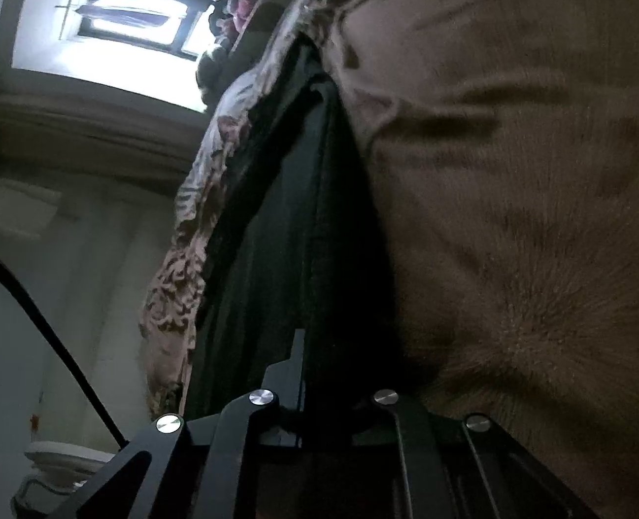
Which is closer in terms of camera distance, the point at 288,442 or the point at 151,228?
the point at 288,442

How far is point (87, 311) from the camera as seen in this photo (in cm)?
121.0

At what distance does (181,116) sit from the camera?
5.308 feet

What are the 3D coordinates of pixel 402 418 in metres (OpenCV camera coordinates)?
(0.022, 0.042, 0.073)

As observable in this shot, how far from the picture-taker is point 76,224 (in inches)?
56.14

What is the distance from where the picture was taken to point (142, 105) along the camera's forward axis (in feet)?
4.87

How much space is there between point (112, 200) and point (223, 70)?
1.09 metres

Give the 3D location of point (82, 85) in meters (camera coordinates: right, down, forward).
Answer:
(-1.444, -1.064, 1.244)

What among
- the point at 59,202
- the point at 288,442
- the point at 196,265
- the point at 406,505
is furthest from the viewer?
the point at 59,202

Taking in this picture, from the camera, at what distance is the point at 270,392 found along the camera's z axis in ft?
0.28

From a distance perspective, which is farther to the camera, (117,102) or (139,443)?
(117,102)

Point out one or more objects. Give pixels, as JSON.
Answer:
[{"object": "blanket", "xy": [547, 175]}, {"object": "black cable", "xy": [30, 313]}]

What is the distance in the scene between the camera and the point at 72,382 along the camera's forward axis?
958 millimetres

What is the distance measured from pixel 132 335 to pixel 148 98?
135.4 cm

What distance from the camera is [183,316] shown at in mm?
1031

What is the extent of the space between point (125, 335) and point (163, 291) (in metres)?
0.43

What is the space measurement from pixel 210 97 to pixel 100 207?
969mm

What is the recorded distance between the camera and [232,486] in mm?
50
